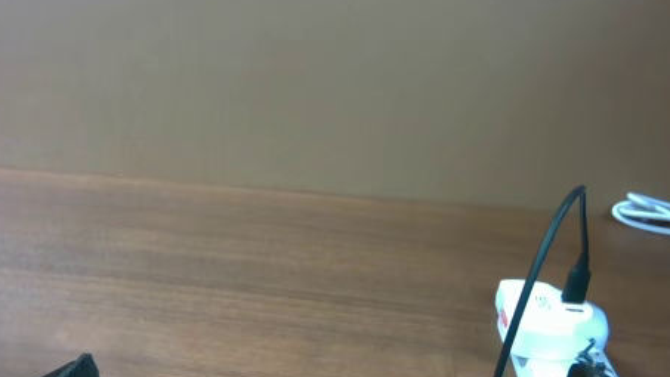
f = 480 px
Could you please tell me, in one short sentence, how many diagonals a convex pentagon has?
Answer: A convex pentagon has five diagonals.
Please report the distance between the lens and the spot at (398, 235). Answer in a sentence.
Answer: The camera is separated from the spot at (398, 235) by 55.0 cm.
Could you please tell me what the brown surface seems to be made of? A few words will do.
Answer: Wood or wood-look laminate
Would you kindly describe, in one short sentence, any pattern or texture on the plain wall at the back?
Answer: The wall looks smooth and has no obvious pattern.
What is the depth value of the spot at (349, 373)? Answer in a sentence.
Answer: The camera depth at the spot at (349, 373) is 34.6 cm.
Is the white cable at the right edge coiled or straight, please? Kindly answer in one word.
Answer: Coiled
depth of the socket at (546, 333)
Answer in a sentence.
Answer: The socket at (546, 333) lies at roughly 32.7 cm from the camera.
